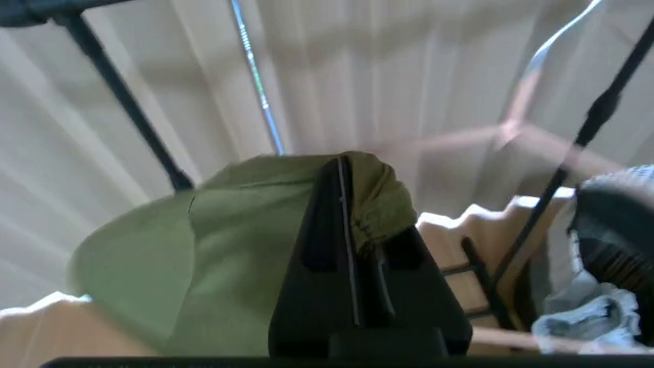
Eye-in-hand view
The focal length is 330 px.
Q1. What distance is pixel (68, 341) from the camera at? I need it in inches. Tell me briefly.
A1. The z-distance from the camera to pixel (68, 341) is 48.7 inches.

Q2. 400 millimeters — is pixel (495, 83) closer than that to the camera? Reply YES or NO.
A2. NO

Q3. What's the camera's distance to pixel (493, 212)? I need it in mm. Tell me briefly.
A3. From the lens, pixel (493, 212) is about 1302 millimeters away.

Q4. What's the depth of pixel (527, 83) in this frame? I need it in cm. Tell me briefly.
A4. Along the camera's viewing axis, pixel (527, 83) is 82.2 centimeters out.

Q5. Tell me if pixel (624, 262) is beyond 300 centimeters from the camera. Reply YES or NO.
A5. NO

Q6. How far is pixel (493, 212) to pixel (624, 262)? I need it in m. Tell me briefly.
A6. The real-world distance between pixel (493, 212) and pixel (624, 262) is approximately 0.410 meters.

